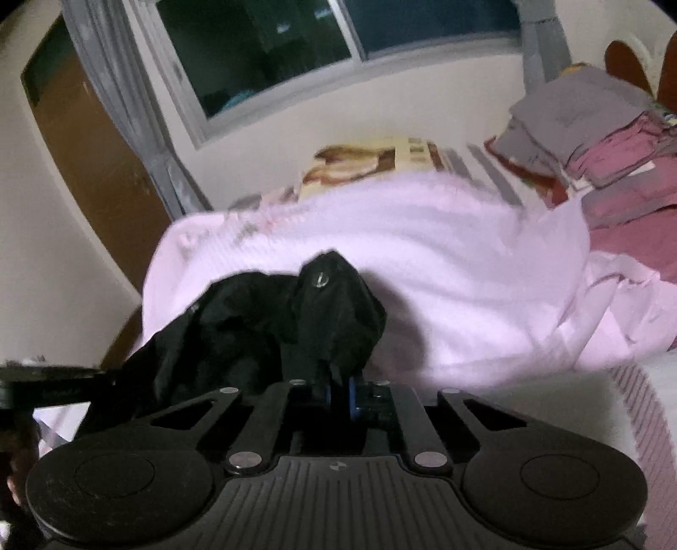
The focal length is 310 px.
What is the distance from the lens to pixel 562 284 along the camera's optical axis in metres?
0.263

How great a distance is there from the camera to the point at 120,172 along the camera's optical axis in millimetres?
1389

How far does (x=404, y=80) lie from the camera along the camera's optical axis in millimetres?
1058

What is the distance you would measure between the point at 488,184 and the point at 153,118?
1491mm

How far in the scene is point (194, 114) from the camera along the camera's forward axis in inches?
49.20

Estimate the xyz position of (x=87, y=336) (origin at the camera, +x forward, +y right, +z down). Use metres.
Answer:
(1.656, -1.758, 0.296)

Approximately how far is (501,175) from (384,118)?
0.583 meters

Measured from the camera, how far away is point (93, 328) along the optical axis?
1718 millimetres

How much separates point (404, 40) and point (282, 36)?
1.702 feet

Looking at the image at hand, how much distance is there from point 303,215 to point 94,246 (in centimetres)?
220.6

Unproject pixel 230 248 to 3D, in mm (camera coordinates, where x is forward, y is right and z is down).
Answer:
(428, -157, -65)

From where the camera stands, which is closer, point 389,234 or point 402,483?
point 402,483

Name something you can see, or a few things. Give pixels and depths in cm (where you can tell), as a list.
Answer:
- window (262, 55)
- printed pillow (368, 163): 94.2 cm
- wooden door (84, 148)

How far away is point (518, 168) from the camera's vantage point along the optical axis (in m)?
0.828

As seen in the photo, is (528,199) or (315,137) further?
(315,137)

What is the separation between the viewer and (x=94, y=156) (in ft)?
4.334

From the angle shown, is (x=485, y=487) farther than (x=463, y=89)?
No

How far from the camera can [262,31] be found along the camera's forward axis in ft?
3.278
